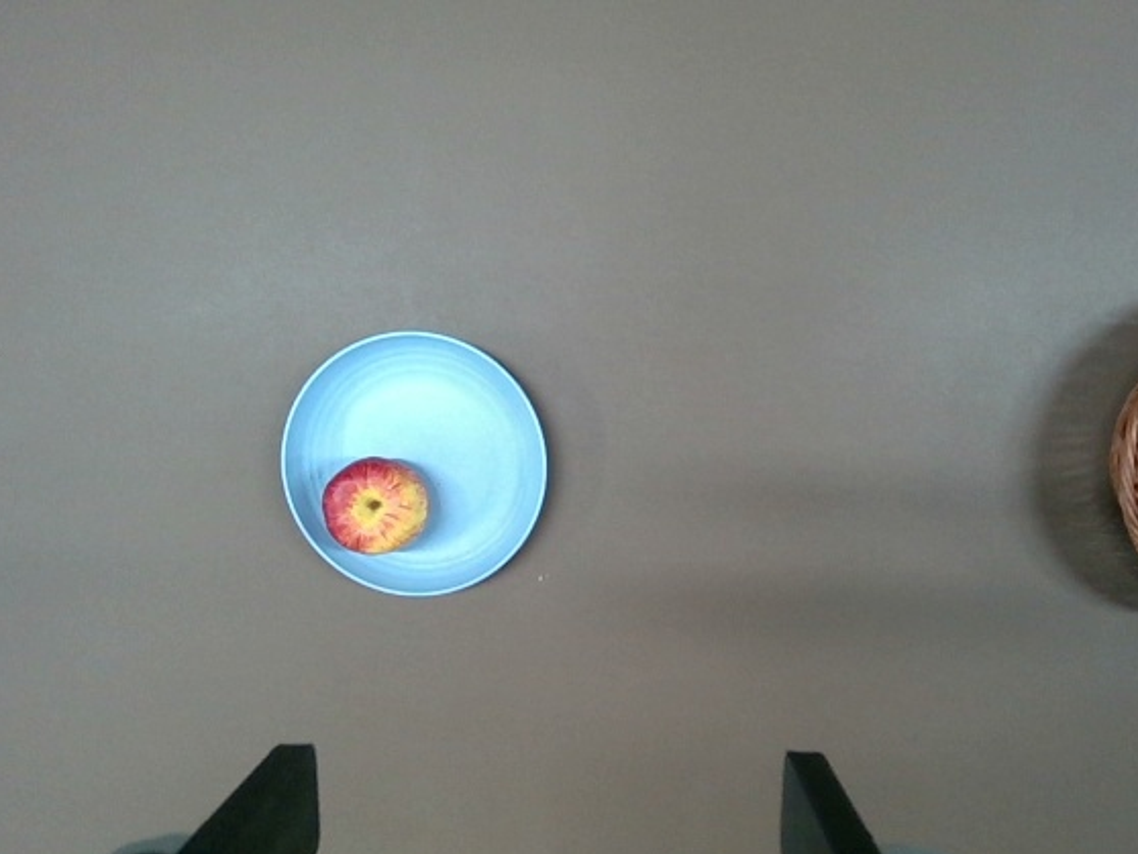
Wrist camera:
Measured across, the apple at 376,500 comes to 7.2 centimeters.
The estimated distance from the blue plate at 421,398 to the apple at 376,500 is 9.2 centimeters.
The span of the blue plate from edge to edge is 19.7 centimeters.
